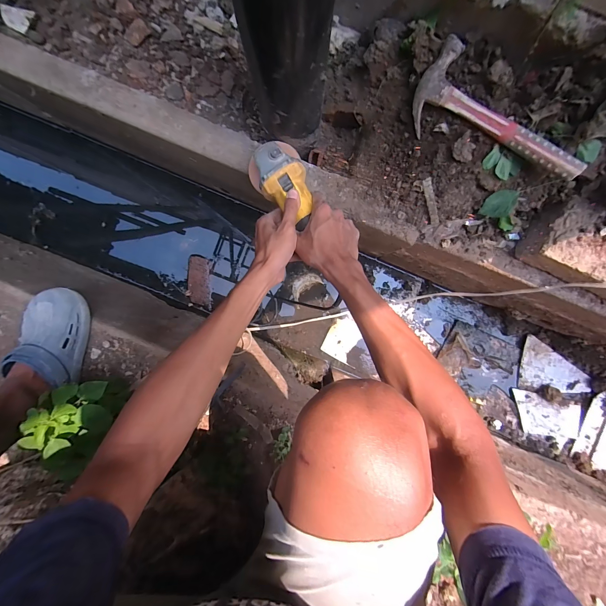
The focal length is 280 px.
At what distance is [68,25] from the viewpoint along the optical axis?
565mm

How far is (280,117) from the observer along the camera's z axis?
44.8 centimetres

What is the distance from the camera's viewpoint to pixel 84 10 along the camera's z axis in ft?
1.818

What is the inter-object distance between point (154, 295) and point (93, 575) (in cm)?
78.3

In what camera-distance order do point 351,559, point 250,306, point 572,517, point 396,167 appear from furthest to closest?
point 572,517, point 396,167, point 250,306, point 351,559

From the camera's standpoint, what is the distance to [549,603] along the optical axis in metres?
0.185

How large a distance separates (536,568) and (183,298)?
36.25 inches

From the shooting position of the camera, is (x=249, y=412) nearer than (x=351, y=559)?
No

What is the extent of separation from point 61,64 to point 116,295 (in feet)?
1.639

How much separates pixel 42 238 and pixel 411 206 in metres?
1.101

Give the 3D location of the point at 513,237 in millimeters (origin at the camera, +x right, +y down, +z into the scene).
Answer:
(402, -125, 540)

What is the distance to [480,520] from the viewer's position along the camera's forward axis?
9.10 inches

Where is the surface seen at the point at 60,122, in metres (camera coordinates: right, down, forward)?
(-0.727, -0.541, 0.844)

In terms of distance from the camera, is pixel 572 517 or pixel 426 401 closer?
pixel 426 401

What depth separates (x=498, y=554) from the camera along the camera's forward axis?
0.208m

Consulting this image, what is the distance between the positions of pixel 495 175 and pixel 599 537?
0.781 metres

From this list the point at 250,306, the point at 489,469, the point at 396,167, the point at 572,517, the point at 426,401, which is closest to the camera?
the point at 489,469

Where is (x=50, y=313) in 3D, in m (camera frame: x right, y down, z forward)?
(-0.491, 0.020, 0.547)

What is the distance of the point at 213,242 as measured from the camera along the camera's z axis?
2603 mm

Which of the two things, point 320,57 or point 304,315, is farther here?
point 304,315

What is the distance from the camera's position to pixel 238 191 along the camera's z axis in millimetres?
791

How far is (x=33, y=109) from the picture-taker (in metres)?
0.811

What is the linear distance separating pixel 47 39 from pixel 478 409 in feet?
4.683
